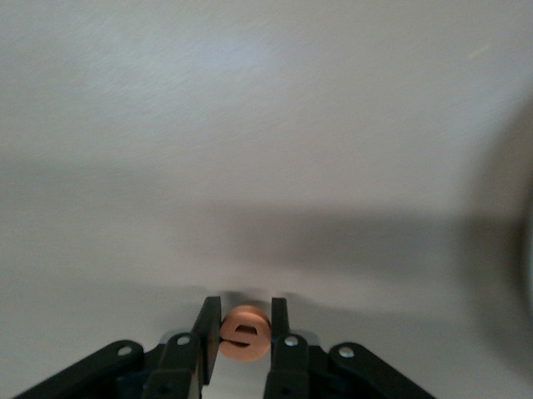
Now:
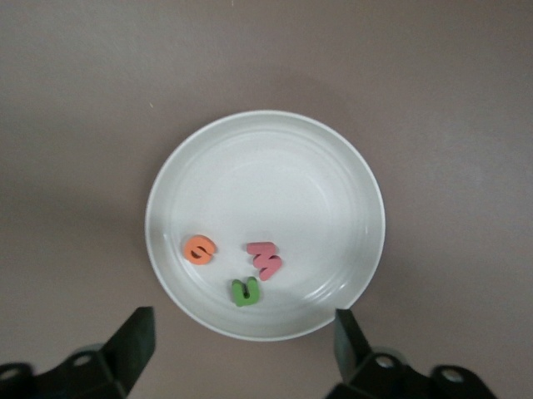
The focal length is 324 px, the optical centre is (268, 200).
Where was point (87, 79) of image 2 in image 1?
[362, 31]
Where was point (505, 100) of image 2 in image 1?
out of view
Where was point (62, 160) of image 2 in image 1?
[331, 183]
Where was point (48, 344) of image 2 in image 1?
out of view
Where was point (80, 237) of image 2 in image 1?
[370, 308]
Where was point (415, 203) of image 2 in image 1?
out of view
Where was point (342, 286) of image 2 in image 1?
out of view
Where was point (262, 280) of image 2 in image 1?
out of view
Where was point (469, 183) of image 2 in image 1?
out of view
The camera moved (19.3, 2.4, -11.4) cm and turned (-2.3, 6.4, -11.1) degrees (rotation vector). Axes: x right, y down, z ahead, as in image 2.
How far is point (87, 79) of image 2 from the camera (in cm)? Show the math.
Match in image 1: (362, 31)
Lens distortion: small
With the camera's turn undone = (362, 31) rotated by (2.3, -6.4, 11.1) degrees = (357, 38)
Shift in x = 357 - 87 = 270 px
Pixels from centre = 357 - 268 = 89 px
Depth = (focal length * move right - pixels from centre * move ahead) / shift = (324 * 19.3 - 89 * (-11.4)) / 270 = (6253.2 - (-1014.6)) / 270 = 7267.8 / 270 = 26.9 cm
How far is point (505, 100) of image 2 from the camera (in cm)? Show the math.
Match in image 1: out of view, so can't triangulate
Depth ~ 28.1 cm
